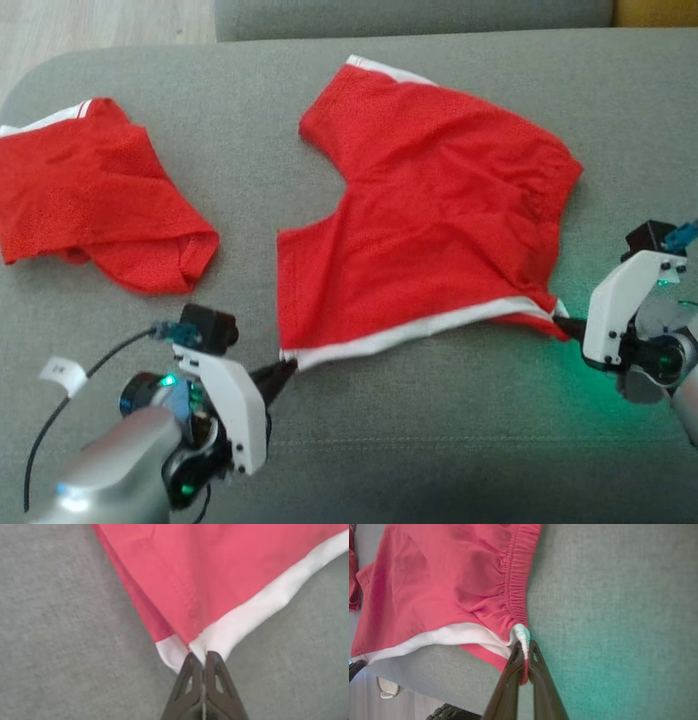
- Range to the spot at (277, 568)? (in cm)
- Depth: 14.7 centimetres.
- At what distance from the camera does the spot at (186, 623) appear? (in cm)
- About 11.3 centimetres from the camera.
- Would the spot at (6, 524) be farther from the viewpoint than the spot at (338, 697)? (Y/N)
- N
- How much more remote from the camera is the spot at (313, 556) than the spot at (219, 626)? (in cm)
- Roughly 2.8 centimetres.
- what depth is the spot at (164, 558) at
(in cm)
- Its depth is about 12.3 centimetres.
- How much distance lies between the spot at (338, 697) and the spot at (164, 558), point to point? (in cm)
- ~16.0 centimetres
